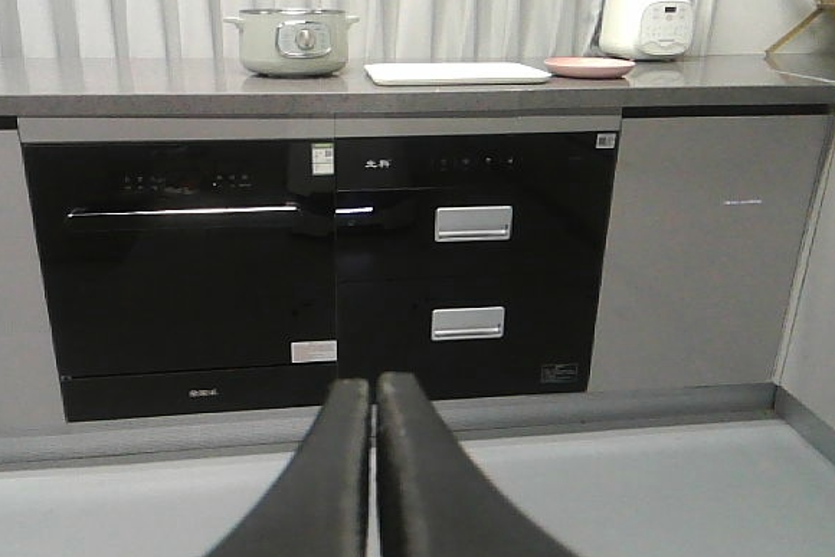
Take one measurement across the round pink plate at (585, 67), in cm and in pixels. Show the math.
Actual size ≈ 18.0 cm
Opposite edges: (547, 67), (632, 67)
Apparent size = 632 - 547 = 85 px
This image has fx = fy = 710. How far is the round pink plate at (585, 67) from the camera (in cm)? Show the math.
Distance from the camera = focal length * actual size / apparent size = 710 * 18.0 / 85 = 150.4 cm
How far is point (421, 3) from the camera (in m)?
1.915
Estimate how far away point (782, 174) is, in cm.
153.2
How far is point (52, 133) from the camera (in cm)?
132.7
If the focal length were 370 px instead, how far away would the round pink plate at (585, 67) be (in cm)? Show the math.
Distance from the camera = focal length * actual size / apparent size = 370 * 18.0 / 85 = 78.4 cm
